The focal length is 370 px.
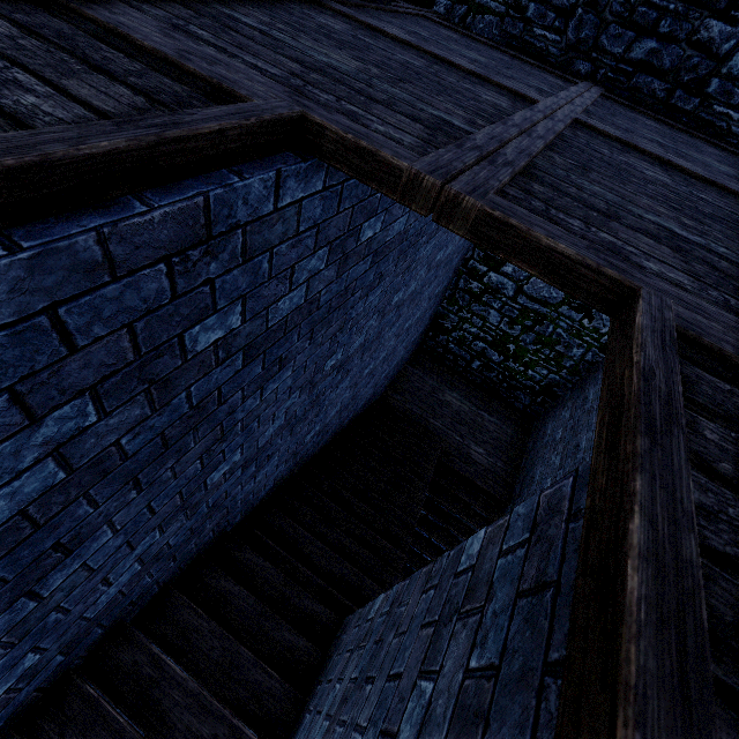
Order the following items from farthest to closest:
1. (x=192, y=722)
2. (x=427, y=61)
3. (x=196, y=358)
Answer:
(x=427, y=61), (x=192, y=722), (x=196, y=358)

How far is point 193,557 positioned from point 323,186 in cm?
338

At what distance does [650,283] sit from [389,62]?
8.78 feet

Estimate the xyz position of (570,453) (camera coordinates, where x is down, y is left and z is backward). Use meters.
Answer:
(1.67, -4.01, -7.36)

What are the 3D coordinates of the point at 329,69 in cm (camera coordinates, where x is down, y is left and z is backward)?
(-181, 24, -223)

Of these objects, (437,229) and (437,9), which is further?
(437,9)

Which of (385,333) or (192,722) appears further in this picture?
(385,333)

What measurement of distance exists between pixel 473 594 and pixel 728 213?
3146 mm

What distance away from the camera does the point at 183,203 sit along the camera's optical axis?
120 centimetres

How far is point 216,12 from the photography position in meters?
2.42

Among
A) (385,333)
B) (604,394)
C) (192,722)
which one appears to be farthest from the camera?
(385,333)

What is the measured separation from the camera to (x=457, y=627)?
4.14ft

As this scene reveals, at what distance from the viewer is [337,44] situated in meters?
2.78

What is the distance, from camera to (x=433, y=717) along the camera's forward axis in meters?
1.06

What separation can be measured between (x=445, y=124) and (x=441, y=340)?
8.83 metres

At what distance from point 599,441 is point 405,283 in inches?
161

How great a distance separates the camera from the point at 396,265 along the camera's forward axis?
3.91 metres

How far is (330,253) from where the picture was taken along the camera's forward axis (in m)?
2.37

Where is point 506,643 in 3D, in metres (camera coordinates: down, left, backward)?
(0.71, -0.35, -0.95)

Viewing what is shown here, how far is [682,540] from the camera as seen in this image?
0.66 meters

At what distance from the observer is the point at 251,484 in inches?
147

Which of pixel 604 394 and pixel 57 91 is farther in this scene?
pixel 57 91

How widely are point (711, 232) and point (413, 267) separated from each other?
2.96 m
